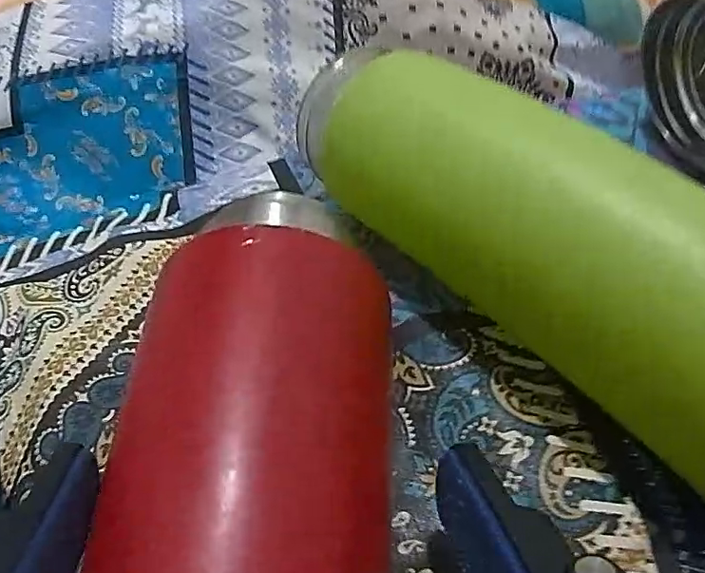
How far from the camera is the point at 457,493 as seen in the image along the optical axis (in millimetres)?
103

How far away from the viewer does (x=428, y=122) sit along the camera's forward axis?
0.156 meters

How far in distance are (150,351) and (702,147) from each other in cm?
22.5

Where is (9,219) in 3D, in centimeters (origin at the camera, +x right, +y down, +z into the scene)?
(-22.1, -4.5, 33.2)

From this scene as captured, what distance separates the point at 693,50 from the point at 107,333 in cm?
24.8

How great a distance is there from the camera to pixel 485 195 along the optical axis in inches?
5.68

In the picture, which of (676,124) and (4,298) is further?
(676,124)

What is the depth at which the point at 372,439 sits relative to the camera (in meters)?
0.113

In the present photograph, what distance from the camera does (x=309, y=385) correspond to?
4.28 inches

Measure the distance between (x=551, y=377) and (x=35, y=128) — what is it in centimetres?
34.4

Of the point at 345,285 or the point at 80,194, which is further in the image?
the point at 80,194

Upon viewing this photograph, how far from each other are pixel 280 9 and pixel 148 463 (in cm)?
36.2

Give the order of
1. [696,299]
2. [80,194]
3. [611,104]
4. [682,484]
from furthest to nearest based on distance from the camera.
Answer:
[80,194] → [611,104] → [682,484] → [696,299]

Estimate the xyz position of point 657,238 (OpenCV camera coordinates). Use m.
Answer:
(0.070, -0.011, 0.120)

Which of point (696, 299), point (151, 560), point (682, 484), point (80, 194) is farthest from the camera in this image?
point (80, 194)

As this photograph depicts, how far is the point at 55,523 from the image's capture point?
0.081 metres

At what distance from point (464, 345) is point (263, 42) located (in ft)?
0.949

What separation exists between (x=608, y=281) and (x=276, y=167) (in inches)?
5.84

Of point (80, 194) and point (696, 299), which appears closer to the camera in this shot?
point (696, 299)

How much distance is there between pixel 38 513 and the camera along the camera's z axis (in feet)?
0.263

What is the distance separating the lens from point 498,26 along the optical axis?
0.435 m

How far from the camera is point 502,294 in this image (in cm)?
14.8

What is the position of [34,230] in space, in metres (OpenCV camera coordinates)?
(-0.201, -0.037, 0.333)
